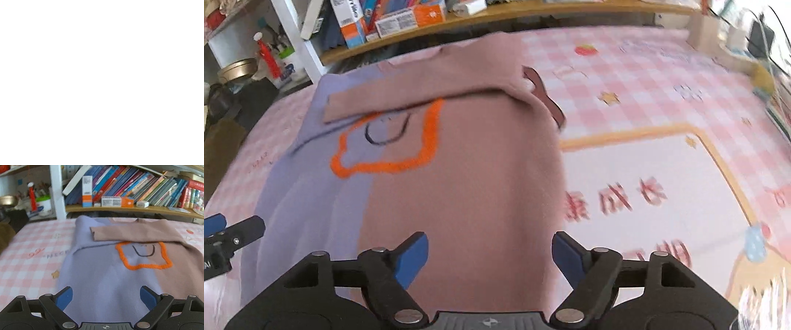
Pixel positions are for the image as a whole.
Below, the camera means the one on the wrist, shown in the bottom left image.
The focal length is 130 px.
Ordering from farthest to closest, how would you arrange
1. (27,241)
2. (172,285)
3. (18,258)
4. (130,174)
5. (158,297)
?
(130,174) > (27,241) > (18,258) > (172,285) > (158,297)

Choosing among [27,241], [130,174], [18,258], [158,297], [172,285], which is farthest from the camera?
[130,174]

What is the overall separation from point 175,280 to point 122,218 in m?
0.365

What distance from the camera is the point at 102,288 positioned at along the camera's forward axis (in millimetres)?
223

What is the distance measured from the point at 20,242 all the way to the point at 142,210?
1.738ft

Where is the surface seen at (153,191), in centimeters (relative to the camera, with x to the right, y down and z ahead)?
(25.8, -29.0, 56.7)

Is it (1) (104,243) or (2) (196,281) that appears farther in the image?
(1) (104,243)

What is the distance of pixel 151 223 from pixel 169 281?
0.882 feet

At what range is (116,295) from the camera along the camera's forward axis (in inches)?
8.29

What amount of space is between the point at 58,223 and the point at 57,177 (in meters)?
0.201

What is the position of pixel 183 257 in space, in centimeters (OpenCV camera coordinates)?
(22.5, 2.3, 30.0)

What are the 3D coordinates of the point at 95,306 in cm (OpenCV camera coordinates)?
(-1.1, 9.6, 19.1)

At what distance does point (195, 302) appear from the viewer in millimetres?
70

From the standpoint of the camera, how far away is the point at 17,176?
64.3 centimetres

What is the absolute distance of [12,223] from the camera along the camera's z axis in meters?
0.449

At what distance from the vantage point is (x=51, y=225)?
1.629 ft

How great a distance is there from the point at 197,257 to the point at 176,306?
0.314 metres

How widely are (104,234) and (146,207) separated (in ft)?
1.059

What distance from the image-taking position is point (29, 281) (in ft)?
0.819

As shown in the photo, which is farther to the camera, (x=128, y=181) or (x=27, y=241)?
(x=128, y=181)

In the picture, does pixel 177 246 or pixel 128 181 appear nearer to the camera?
pixel 177 246

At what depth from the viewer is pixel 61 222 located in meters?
0.517

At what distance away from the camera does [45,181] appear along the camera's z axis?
682 millimetres
